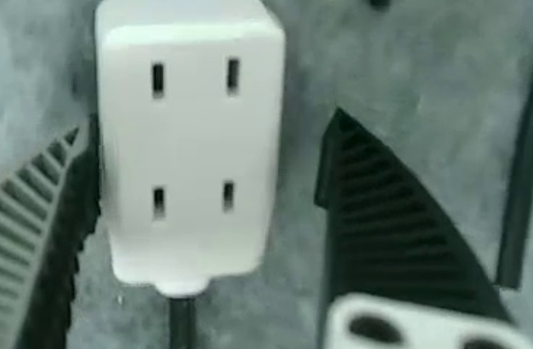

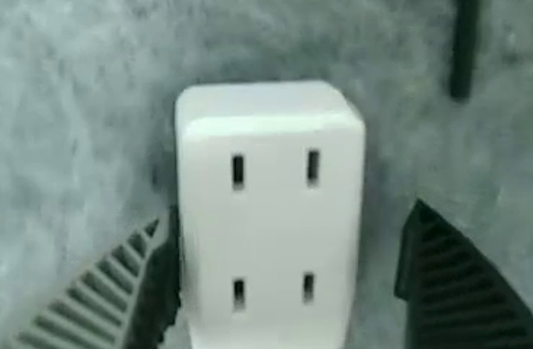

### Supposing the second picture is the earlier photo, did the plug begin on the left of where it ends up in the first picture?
no

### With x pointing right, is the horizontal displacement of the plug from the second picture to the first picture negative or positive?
negative

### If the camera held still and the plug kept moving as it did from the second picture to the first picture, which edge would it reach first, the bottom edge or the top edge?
the top edge

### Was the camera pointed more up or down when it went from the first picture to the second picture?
up

